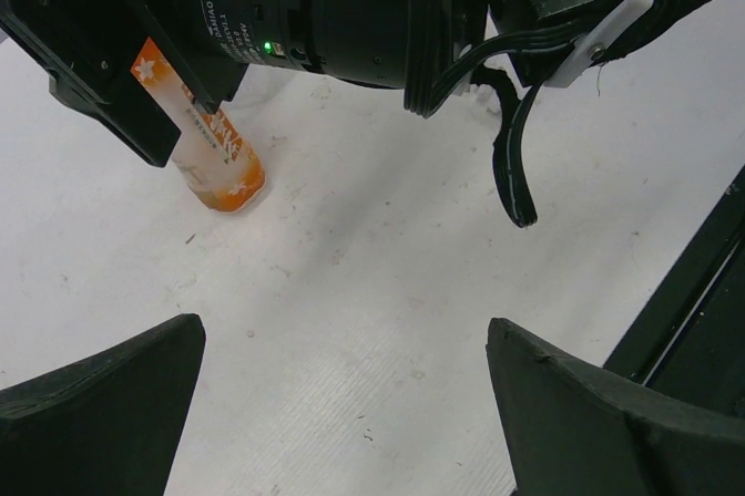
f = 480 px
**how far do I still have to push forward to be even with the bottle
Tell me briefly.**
Around 0.219 m forward.

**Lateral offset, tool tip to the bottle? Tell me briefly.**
0.110 m left to line up with the bottle.

